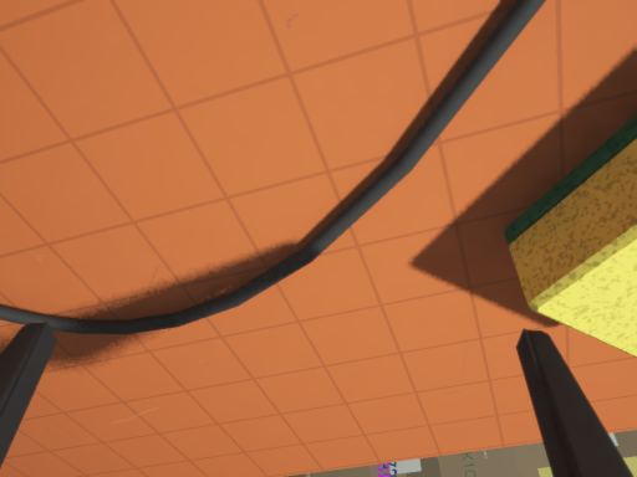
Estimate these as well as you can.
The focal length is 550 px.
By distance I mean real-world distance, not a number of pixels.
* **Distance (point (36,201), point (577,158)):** 16.3 cm
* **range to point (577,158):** 15.8 cm
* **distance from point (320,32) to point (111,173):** 7.5 cm
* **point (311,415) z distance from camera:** 26.4 cm
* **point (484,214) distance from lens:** 17.3 cm
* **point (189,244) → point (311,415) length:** 12.2 cm
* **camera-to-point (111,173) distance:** 16.3 cm
